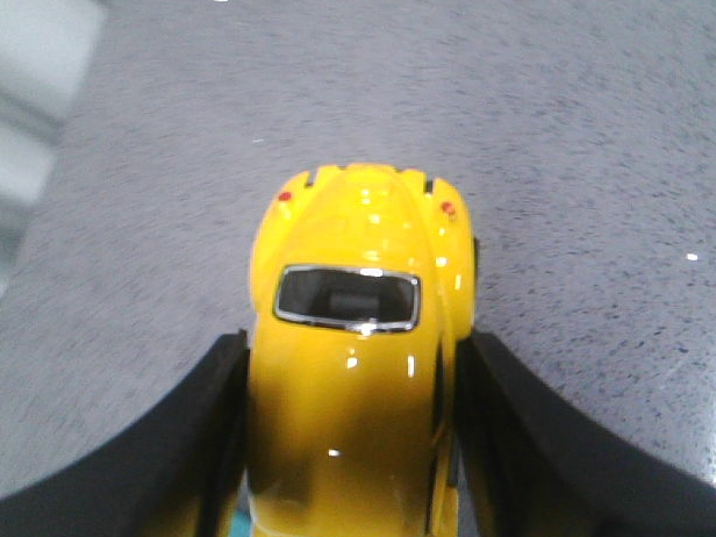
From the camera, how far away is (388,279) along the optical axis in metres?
0.11

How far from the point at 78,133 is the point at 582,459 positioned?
49.2 cm

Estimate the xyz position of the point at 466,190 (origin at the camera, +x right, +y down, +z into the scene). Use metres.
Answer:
(0.064, -0.046, 0.333)

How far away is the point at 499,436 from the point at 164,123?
40.7 centimetres

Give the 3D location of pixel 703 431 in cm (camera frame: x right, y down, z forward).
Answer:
(15.8, 7.4, 26.7)

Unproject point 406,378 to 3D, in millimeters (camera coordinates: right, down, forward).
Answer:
(9, 20, 104)

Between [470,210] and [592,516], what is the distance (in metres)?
0.28

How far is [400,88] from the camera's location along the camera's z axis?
36.4 cm

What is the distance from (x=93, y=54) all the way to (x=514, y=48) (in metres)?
0.35

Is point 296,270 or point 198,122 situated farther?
point 198,122

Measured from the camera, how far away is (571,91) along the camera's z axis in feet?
1.06

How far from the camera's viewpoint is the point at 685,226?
0.937 ft

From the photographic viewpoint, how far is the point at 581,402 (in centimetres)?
28.7

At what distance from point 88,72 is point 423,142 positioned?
1.024 feet

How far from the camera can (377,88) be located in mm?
371

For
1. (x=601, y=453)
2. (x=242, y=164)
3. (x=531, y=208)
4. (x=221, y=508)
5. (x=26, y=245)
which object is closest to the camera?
(x=601, y=453)

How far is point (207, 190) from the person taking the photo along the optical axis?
0.41 metres

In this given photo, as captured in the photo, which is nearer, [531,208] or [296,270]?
[296,270]

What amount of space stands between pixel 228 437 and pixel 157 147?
1.234 feet

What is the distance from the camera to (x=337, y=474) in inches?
4.03

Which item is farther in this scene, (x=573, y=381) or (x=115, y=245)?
(x=115, y=245)

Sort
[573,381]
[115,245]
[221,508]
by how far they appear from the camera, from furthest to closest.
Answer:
[115,245]
[573,381]
[221,508]

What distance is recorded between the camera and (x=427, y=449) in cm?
10.5
